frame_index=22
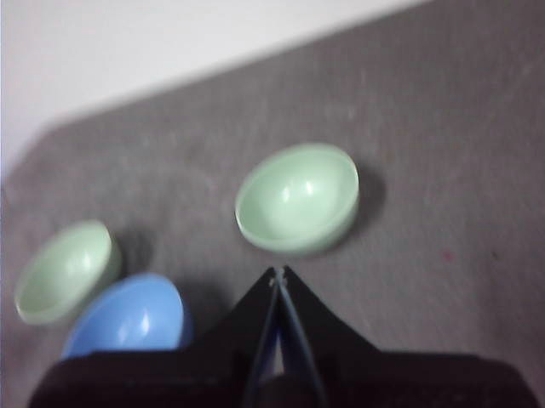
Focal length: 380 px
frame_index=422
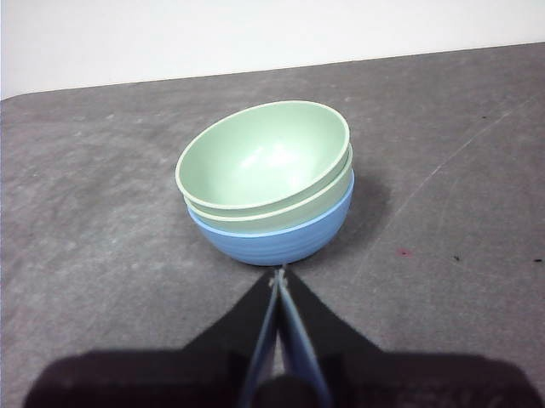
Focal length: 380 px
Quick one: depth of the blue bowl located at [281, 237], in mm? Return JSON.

{"result_mm": 260}

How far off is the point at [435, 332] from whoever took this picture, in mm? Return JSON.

{"result_mm": 240}

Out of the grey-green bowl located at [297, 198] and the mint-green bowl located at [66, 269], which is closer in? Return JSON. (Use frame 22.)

{"result": "grey-green bowl"}

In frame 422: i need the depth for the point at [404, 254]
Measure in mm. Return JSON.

{"result_mm": 297}

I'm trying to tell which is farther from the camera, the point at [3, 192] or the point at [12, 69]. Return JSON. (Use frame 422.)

{"result": "point at [12, 69]"}

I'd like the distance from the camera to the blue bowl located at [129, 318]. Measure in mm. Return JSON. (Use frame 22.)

{"result_mm": 424}

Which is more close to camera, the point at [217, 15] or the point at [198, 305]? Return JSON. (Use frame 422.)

{"result": "point at [198, 305]"}

